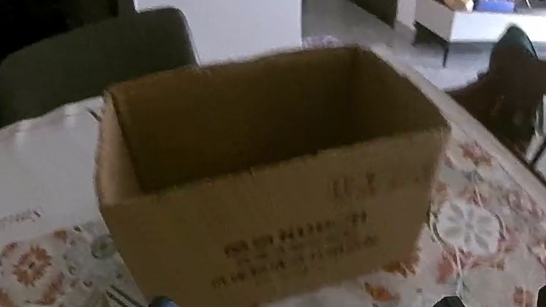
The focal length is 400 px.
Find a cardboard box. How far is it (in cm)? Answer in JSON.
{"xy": [262, 179], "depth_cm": 22.1}
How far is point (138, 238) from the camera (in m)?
0.220
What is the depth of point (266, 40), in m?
1.417
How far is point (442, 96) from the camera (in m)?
0.566
